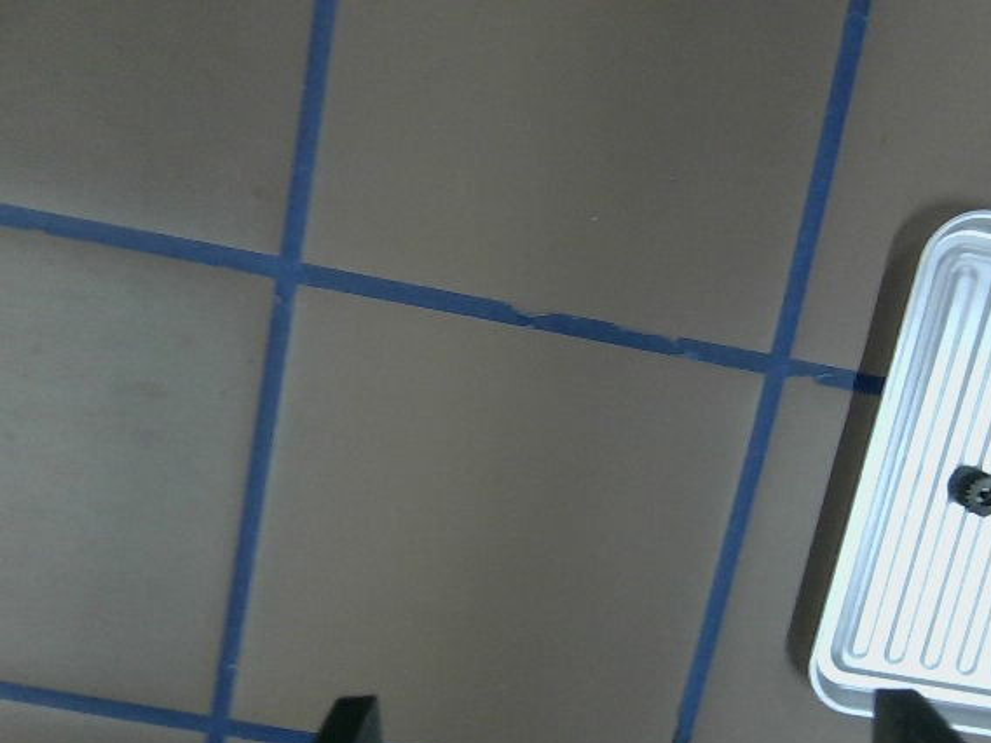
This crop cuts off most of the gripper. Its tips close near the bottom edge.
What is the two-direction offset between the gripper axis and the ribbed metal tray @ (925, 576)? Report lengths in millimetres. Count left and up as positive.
-175, -52

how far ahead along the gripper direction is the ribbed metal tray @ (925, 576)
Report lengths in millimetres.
256

